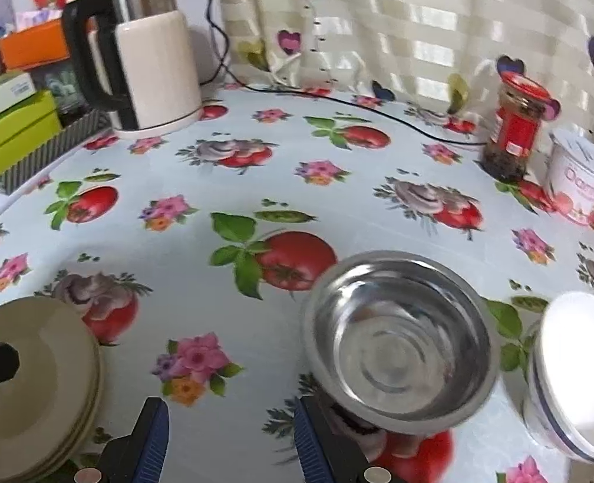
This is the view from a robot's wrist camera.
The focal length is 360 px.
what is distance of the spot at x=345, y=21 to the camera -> 18.3 inches
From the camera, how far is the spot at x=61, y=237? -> 12.8 inches
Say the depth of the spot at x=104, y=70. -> 16.0 inches
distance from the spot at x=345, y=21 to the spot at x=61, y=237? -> 18.7 inches
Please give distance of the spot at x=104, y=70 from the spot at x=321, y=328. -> 17.2 inches
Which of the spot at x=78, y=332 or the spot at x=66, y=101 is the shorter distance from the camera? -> the spot at x=78, y=332
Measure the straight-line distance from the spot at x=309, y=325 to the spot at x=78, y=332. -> 6.1 inches
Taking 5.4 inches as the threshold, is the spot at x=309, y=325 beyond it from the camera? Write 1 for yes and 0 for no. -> 1
